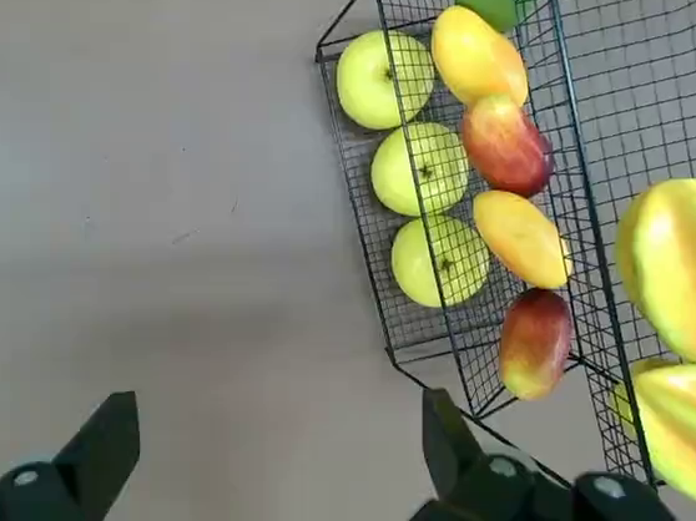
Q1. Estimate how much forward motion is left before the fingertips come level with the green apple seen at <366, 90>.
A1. Looks like 0.399 meters.

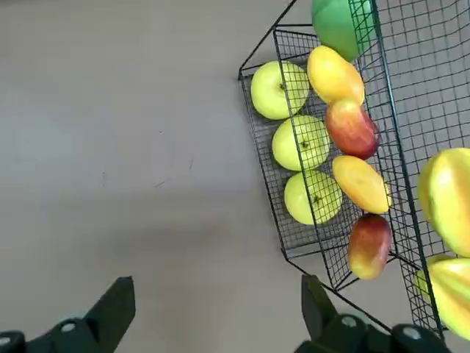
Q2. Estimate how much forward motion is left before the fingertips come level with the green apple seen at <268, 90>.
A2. Looks like 0.394 meters.

